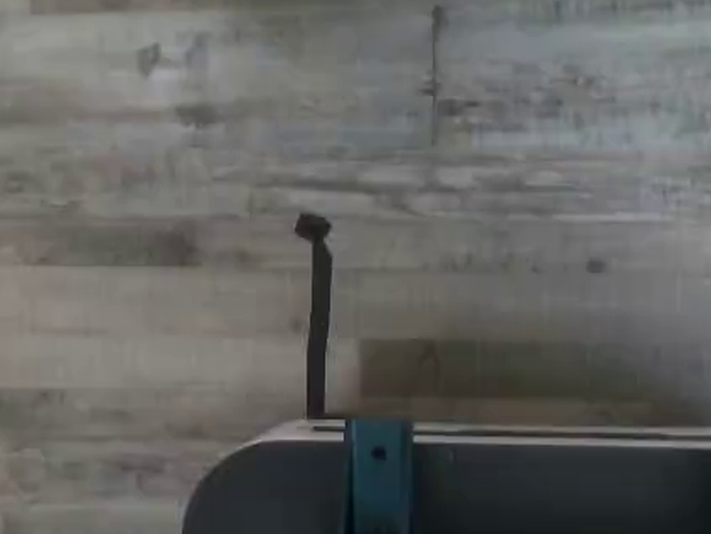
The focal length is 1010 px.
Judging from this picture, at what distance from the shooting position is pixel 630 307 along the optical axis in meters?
0.94

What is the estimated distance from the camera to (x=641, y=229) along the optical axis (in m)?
0.94

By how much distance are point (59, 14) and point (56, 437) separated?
420 mm

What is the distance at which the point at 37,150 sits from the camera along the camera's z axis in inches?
40.78

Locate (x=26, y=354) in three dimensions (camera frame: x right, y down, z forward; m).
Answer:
(-0.333, 0.089, 1.035)

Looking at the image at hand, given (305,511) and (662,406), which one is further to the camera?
(662,406)

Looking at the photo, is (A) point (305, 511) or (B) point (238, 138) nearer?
(A) point (305, 511)

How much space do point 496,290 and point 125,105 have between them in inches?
16.04

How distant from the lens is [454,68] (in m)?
0.97

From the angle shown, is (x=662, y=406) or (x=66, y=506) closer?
(x=662, y=406)

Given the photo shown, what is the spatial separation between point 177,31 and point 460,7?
0.28 meters

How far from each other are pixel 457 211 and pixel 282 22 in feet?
0.81

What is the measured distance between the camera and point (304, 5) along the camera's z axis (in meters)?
0.99

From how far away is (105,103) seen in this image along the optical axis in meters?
1.02

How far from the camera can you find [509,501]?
2.078 feet

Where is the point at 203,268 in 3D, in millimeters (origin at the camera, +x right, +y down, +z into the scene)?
(-150, 2, 1007)

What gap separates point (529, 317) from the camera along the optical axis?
0.95 meters

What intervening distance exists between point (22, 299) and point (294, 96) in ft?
1.12

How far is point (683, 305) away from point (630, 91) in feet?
0.66

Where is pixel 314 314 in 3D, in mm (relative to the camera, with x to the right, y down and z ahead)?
(-40, 46, 988)

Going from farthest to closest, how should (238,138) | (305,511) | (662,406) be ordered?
(238,138) > (662,406) > (305,511)

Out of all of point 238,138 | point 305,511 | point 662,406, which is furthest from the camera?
point 238,138

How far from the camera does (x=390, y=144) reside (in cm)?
97.8
